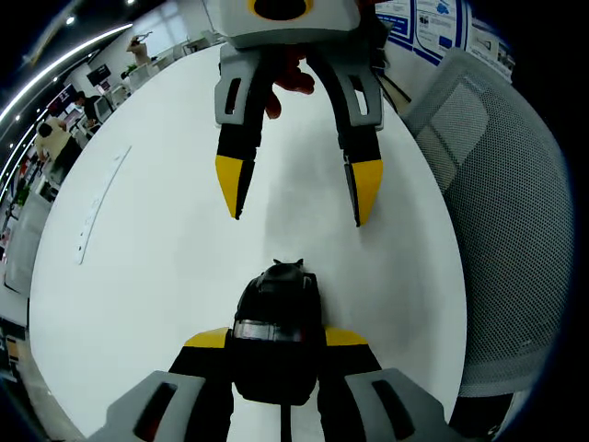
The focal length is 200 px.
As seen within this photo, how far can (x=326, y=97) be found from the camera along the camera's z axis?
302 mm

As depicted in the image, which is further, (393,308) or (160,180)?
(160,180)

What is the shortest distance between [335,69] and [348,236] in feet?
0.481

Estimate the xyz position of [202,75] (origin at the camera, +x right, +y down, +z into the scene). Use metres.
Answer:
(-0.307, -0.592, 0.508)

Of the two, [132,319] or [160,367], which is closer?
[160,367]

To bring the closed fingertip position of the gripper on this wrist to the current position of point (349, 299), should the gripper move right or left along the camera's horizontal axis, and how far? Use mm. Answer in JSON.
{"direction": "right", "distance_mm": 54}

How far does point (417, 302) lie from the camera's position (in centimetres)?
14.7

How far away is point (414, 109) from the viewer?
238mm

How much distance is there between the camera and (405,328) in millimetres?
139

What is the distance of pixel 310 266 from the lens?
178mm

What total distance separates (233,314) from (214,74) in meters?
0.739

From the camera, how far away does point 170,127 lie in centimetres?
34.3

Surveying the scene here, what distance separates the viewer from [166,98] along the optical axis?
18.75 inches

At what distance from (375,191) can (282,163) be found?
5.68 inches

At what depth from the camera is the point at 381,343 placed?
5.45 inches

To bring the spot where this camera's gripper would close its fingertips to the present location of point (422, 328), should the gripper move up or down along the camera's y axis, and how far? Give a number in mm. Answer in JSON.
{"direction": "down", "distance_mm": 32}

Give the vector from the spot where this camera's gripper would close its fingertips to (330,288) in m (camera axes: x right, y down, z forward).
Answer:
(0.038, -0.009, 0.051)

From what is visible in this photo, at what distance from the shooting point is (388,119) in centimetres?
25.7

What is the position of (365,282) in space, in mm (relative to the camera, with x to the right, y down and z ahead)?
(74, 45, 164)

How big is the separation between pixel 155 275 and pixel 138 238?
0.245ft

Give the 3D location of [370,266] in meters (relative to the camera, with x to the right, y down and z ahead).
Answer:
(0.081, 0.031, 0.169)

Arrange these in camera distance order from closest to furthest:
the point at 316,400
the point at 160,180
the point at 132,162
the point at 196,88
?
the point at 316,400, the point at 160,180, the point at 132,162, the point at 196,88

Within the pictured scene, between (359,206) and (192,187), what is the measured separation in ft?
0.710

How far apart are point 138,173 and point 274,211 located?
11.87 inches

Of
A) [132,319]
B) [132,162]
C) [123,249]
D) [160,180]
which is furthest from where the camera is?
[132,162]

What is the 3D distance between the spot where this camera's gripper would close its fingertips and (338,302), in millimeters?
63
